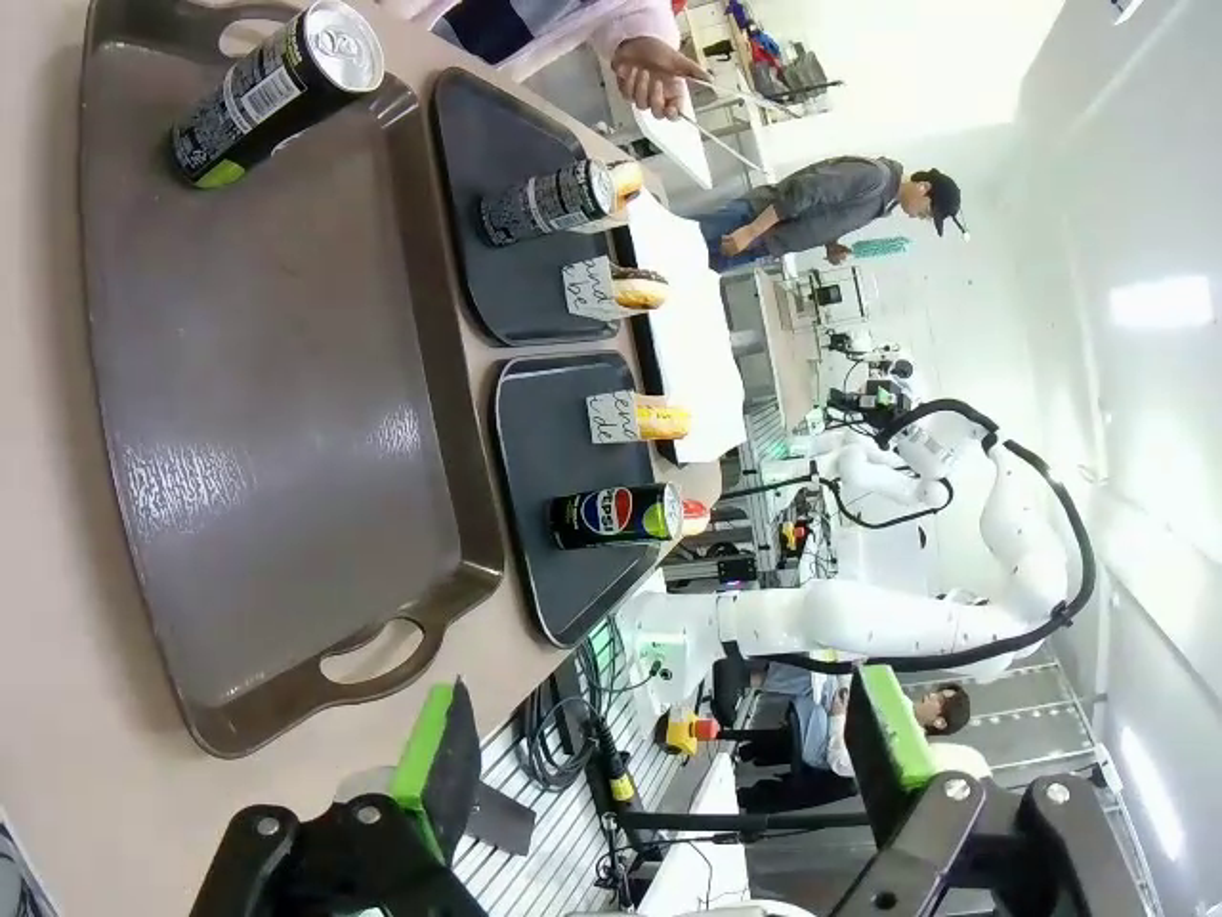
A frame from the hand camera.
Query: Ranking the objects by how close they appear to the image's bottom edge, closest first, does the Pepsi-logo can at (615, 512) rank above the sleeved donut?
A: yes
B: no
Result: A
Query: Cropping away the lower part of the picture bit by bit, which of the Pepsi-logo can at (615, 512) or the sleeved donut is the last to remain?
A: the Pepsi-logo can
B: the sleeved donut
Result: B
